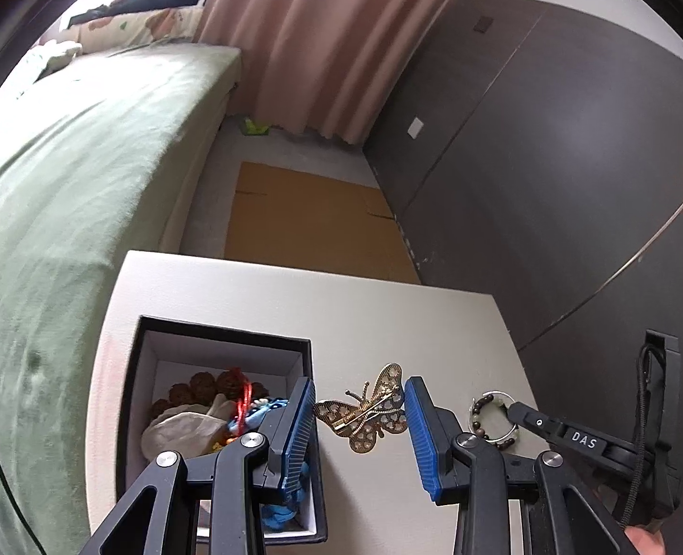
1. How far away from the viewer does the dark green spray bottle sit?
I don't see any dark green spray bottle in this image.
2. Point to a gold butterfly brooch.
(363, 415)
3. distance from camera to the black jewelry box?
Maybe 155 millimeters.
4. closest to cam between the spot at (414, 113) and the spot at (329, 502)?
Looks like the spot at (329, 502).
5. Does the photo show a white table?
yep
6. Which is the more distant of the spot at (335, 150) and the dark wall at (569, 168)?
The farther one is the spot at (335, 150).
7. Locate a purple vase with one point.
I don't see a purple vase.
